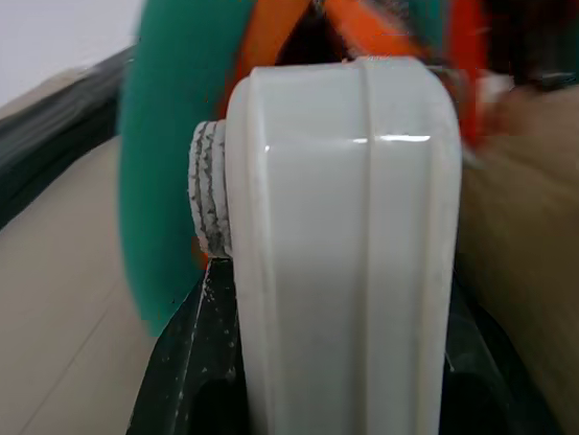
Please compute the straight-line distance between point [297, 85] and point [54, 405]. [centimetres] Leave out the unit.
26.7

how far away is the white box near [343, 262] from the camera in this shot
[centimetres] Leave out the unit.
5.6

